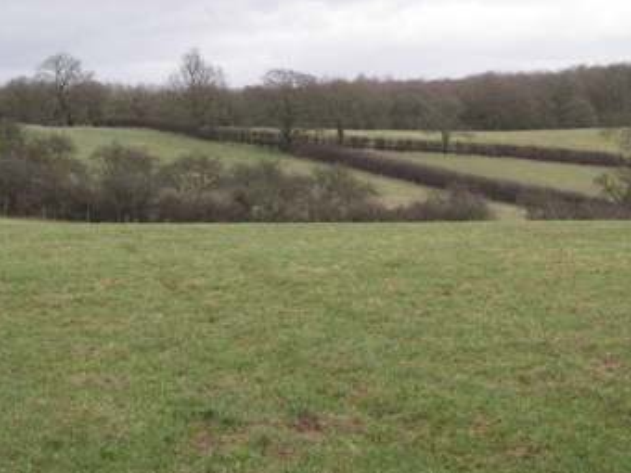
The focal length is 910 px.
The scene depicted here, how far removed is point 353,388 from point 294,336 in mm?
3213

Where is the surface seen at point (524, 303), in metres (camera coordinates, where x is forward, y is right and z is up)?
(20.13, 4.64, -1.49)

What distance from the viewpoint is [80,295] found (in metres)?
20.9

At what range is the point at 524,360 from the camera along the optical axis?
625 inches

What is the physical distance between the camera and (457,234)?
3158 centimetres

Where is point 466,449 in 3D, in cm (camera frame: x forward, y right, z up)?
(1197, 199, -281)

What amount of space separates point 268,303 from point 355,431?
8115 mm

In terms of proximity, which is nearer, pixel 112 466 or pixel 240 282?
pixel 112 466

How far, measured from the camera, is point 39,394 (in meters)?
14.1

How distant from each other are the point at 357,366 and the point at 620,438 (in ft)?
16.0

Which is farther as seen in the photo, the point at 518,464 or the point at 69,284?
the point at 69,284

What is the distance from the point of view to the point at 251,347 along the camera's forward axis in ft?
55.5

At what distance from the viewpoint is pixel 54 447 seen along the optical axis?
469 inches

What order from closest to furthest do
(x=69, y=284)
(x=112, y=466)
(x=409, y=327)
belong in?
(x=112, y=466), (x=409, y=327), (x=69, y=284)

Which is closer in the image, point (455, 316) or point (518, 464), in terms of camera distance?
point (518, 464)

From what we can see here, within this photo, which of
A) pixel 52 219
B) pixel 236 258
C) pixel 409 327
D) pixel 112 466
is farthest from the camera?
pixel 52 219

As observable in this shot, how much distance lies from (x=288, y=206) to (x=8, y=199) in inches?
842

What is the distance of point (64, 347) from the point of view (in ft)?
55.4

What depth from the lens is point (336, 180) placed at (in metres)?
67.4

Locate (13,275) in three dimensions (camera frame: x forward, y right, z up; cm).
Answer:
(2278, -747, -97)

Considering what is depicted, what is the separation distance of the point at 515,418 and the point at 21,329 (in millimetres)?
10175

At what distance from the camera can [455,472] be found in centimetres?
1119

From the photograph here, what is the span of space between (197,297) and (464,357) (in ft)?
23.8
